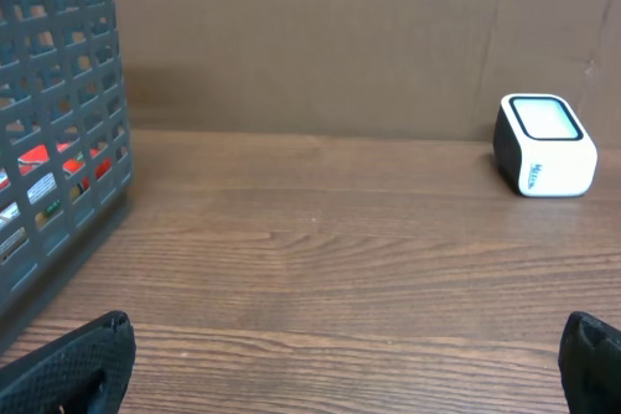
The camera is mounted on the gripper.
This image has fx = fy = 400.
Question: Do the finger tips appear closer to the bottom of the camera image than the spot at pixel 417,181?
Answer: Yes.

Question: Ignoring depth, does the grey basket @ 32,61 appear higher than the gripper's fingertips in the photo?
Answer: Yes.

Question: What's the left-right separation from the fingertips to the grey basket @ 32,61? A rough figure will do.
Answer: Best guess: 20 centimeters to the left.

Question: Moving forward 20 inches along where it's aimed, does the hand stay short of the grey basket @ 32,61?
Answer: No.

